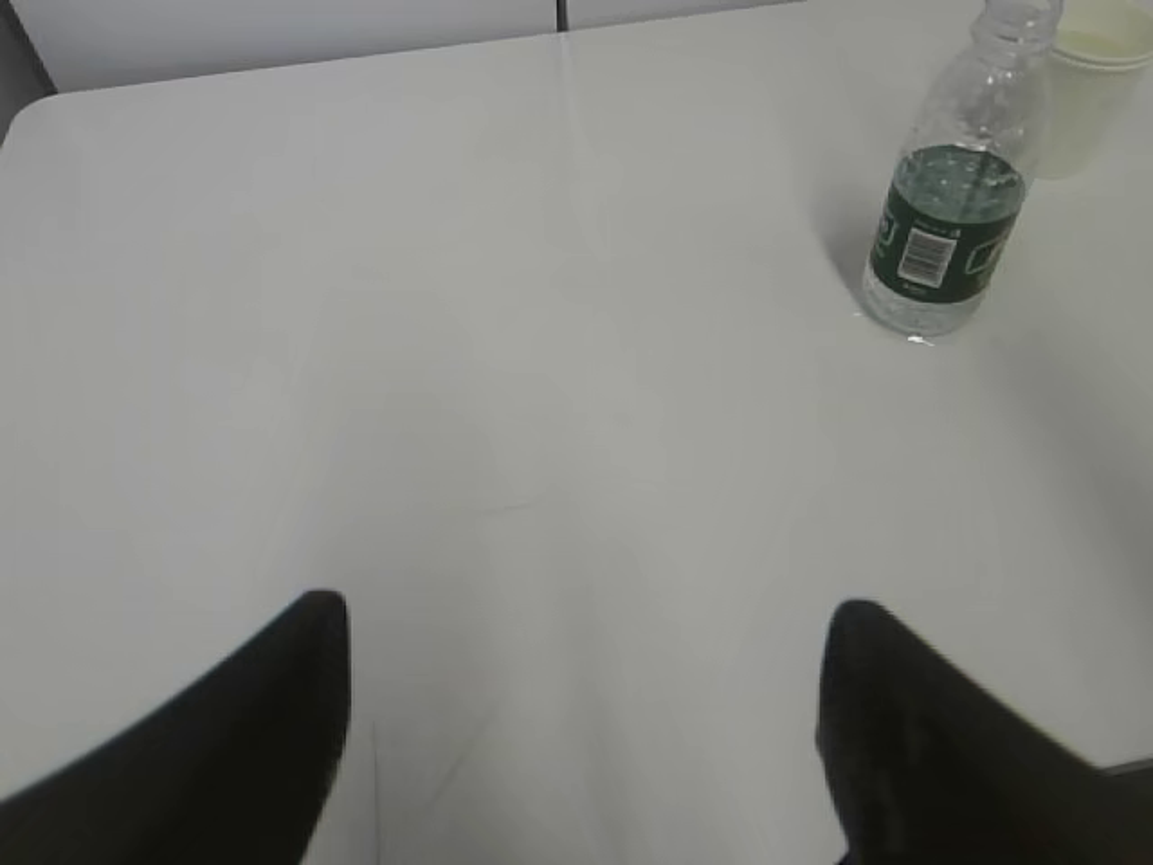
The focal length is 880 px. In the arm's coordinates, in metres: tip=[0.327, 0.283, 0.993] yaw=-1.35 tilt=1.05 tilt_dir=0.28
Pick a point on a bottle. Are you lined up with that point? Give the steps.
Bottle: pixel (946, 208)
Where the gripper would land if lowered vertically: below the picture
Gap right in the picture ≈ 0.152 m
Gap up in the picture ≈ 0.280 m
Picture right, in the arm's axes = (cos(yaw), sin(yaw)) = (cos(-1.35), sin(-1.35)) = (0.219, -0.976)
Picture up, in the arm's axes = (-sin(yaw), cos(yaw)) = (0.976, 0.219)
Move = gap right × picture right + gap up × picture up = 0.152 × (0.219, -0.976) + 0.280 × (0.976, 0.219) = (0.307, -0.087) m
Target = tip + move = (0.327, 0.283) + (0.307, -0.087) = (0.634, 0.196) m
Distance to move = √(0.307² + (-0.087)²) = 0.319 m
Lined up (within 0.02 m)? 0.319 ≥ 0.02, so no
